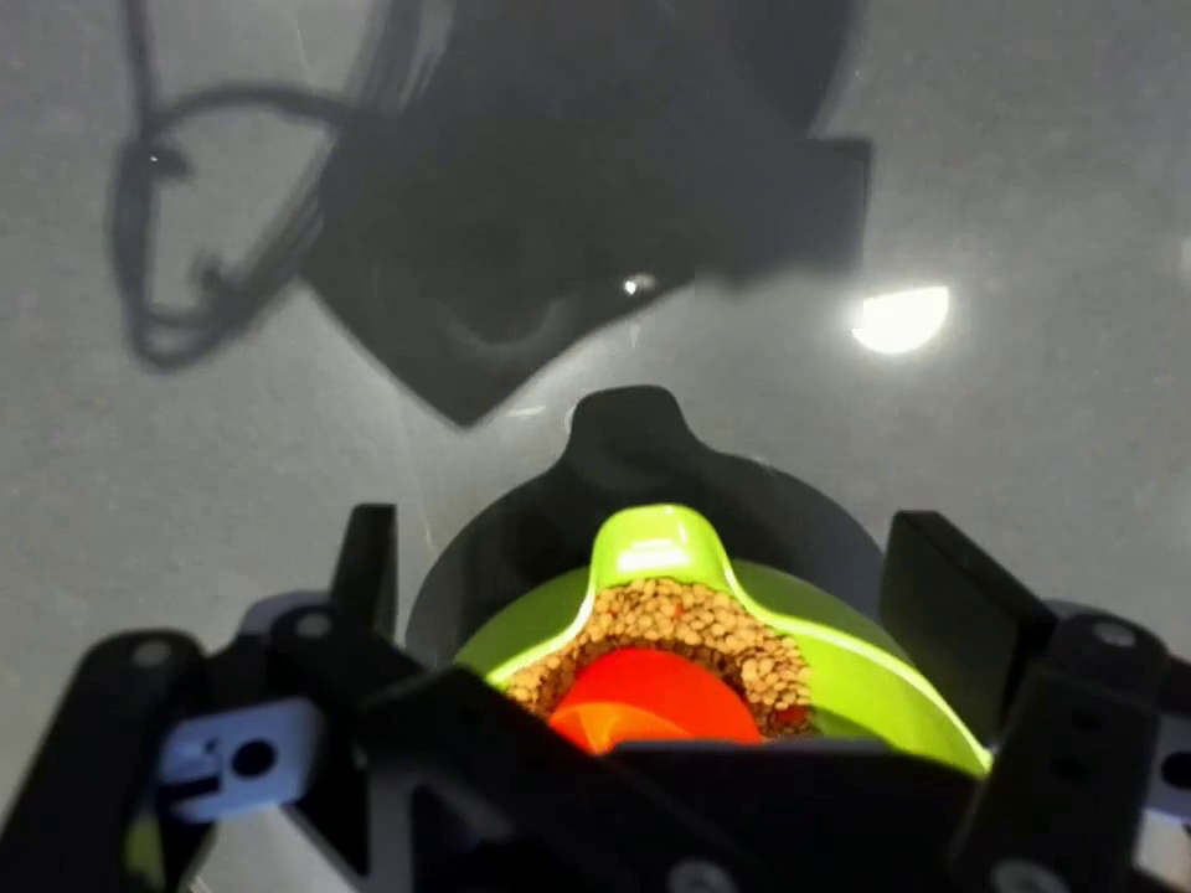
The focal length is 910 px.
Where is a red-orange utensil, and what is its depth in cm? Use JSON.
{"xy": [669, 686], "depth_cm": 30.7}
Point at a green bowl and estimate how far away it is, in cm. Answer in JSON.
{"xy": [855, 684], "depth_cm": 31.6}
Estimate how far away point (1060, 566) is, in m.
0.33
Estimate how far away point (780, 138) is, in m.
0.29
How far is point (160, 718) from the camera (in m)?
0.10
